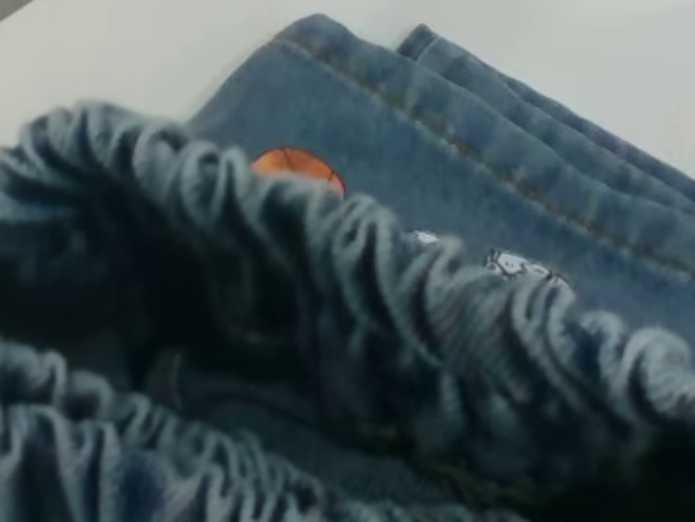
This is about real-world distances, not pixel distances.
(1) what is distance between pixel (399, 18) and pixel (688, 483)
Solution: 28.5 centimetres.
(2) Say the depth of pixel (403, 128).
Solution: 36.2 centimetres.
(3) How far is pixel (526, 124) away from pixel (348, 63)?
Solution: 5.8 centimetres.
